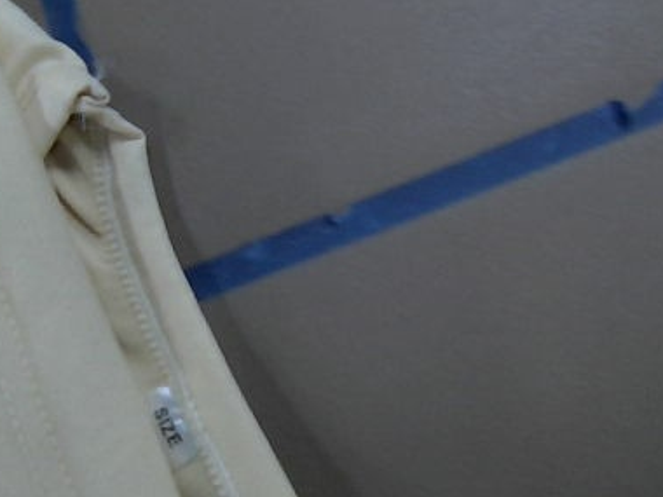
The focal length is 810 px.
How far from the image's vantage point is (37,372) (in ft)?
0.587

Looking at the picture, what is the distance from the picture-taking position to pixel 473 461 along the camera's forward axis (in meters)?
0.184

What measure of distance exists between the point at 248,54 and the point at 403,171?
5.5 cm

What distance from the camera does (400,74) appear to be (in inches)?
8.32

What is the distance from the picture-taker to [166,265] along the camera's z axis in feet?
0.658

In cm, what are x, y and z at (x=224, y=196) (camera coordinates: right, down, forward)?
(-2.8, -1.4, 21.4)

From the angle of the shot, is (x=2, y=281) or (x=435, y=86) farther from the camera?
(x=435, y=86)

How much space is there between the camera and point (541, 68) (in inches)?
8.01

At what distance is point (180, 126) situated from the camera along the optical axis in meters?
0.221

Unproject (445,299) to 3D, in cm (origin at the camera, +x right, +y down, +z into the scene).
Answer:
(2.8, 1.2, 19.5)

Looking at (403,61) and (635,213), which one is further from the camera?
(403,61)

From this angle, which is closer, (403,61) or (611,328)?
(611,328)

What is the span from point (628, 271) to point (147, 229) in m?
0.117

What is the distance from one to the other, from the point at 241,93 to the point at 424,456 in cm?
10.6

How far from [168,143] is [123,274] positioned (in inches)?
1.63

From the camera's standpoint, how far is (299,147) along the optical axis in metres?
0.212

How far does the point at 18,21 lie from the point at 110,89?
28mm

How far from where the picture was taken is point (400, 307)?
0.646ft

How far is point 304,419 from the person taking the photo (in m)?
0.195

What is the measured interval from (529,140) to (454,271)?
0.123ft

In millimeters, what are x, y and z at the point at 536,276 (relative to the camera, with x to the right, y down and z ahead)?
(49, 7, 192)
